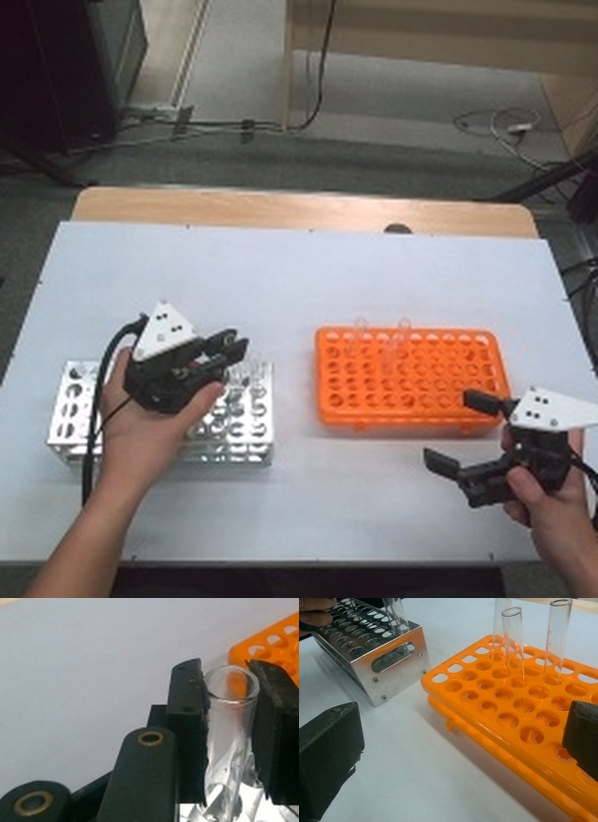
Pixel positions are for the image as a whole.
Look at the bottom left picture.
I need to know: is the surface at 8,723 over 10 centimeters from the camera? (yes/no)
yes
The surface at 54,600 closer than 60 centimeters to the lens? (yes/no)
yes
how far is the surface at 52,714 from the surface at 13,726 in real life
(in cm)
2.7 centimeters
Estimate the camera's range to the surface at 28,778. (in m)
0.223 meters
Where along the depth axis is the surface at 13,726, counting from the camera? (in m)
0.250 meters
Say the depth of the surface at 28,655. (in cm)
30.1 centimeters
